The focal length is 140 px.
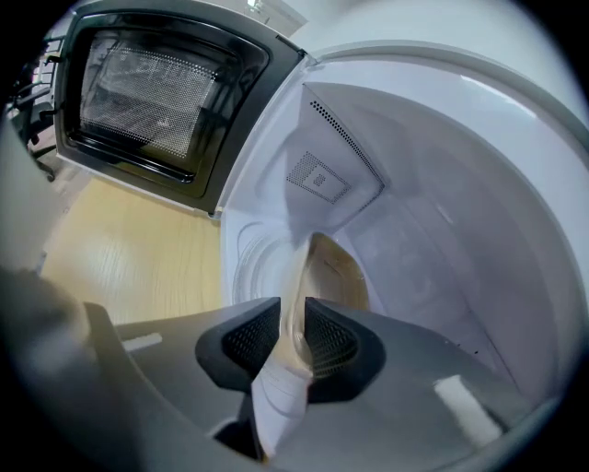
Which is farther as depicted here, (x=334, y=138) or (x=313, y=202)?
(x=313, y=202)

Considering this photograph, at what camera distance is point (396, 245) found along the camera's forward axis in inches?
9.89

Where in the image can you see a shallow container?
(336,273)

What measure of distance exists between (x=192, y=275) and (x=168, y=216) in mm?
98

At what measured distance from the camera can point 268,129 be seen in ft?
0.407

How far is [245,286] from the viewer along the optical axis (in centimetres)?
14.3

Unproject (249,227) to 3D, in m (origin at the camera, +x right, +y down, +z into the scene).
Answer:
(-0.063, -0.007, 0.195)

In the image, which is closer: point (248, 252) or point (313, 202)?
point (248, 252)

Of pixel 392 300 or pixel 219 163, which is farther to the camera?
pixel 392 300

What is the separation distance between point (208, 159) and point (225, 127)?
4.4cm

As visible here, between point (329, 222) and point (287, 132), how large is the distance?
0.229 meters

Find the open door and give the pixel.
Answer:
(155, 91)

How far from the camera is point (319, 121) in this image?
126 mm

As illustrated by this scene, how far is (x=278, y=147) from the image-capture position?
0.144 m

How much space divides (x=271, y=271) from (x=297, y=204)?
0.137 metres

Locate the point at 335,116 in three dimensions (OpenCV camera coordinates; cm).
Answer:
(4.6, -12.8, 12.5)

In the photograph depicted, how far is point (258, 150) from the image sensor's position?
0.457ft

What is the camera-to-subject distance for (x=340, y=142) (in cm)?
15.8

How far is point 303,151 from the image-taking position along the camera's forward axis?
179 millimetres
